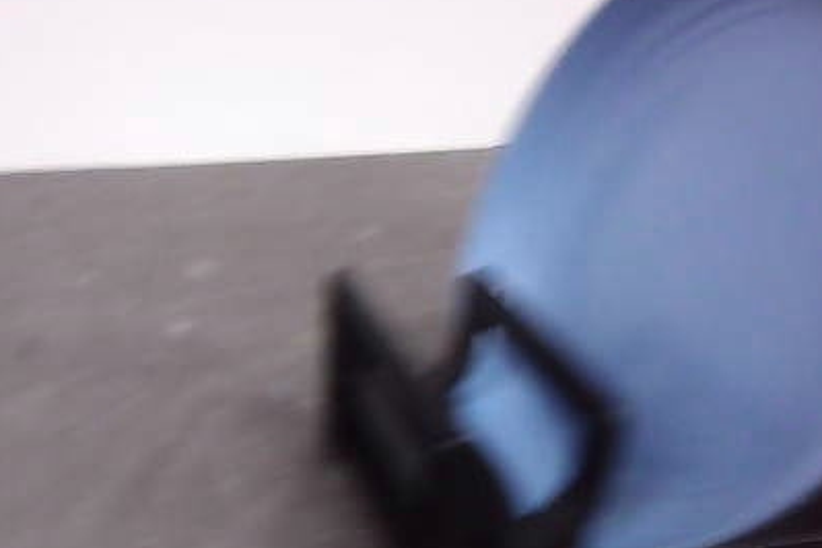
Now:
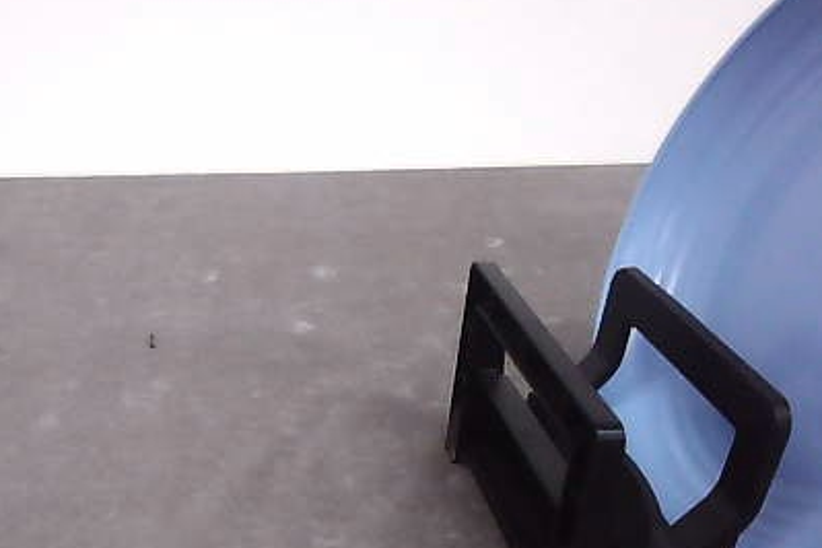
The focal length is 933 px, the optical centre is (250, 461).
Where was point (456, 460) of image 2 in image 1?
[333, 459]
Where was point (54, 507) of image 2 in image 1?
out of view
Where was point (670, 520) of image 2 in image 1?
[527, 509]
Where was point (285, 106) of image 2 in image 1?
[157, 101]
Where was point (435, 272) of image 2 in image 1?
[310, 266]
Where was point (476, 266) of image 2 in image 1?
[339, 273]
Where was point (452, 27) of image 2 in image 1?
[318, 22]
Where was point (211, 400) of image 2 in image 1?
[92, 408]
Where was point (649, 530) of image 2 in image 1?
[502, 527]
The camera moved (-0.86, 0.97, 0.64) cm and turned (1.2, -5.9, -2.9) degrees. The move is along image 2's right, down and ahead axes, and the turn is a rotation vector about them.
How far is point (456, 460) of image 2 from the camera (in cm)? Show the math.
Same point in image 1: (333, 459)
Lens distortion: small
Without the rotation = (333, 459) rotated by (-1.2, 5.9, 2.9) degrees = (431, 485)
Parallax in x = 431 - 456 = -25 px
Pixels from centre = 431 - 250 = 181 px
Depth = (focal length * move right - pixels from centre * move ahead) / parallax = (933 * (-0.86) - 181 * 0.64) / (-25) = (-802.38 - 115.84) / (-25) = -918.22 / (-25) = 36.7 cm
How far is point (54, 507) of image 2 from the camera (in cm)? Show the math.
Same point in image 1: out of view, so can't triangulate
Depth by eye: about 35.1 cm
